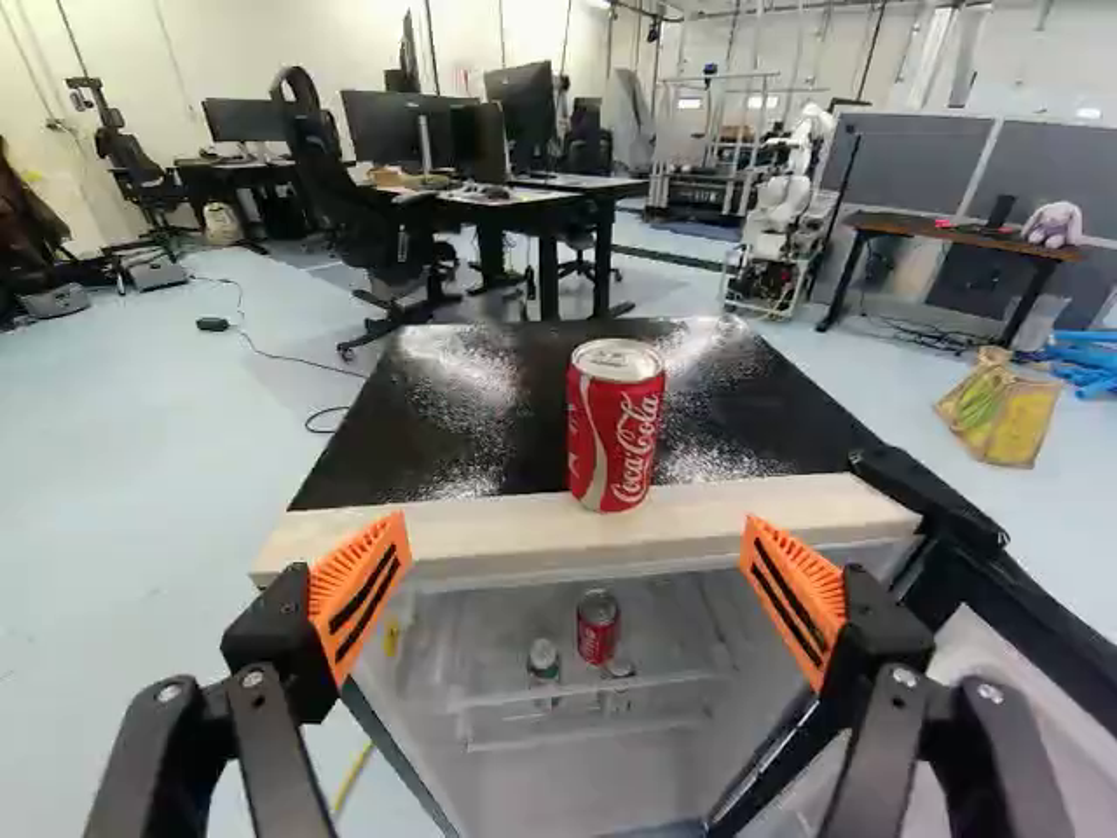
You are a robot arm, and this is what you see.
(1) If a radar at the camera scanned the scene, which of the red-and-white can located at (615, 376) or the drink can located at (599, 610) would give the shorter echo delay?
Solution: the red-and-white can
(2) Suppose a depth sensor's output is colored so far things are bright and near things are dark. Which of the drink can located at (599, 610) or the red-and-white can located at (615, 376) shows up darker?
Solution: the red-and-white can
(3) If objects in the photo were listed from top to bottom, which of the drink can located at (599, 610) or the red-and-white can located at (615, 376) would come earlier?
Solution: the red-and-white can
